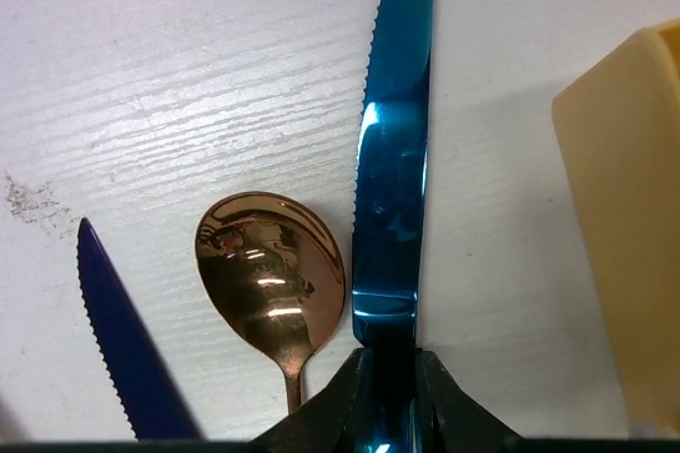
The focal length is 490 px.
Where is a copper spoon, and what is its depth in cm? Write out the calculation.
Location: (271, 276)
Edges: (224, 200), (324, 343)
Apparent span = sqrt((324 - 224)**2 + (343 - 200)**2) = 174 px
True span ~ 4.6 cm
Depth = focal length * true span / apparent span = 490 * 4.6 / 174 = 13.0 cm
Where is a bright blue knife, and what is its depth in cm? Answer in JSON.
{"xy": [391, 157], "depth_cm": 13.6}
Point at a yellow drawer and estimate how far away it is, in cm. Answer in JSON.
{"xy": [648, 246], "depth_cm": 10.0}
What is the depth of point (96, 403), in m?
0.157
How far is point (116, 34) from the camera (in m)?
0.134
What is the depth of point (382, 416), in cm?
14.9
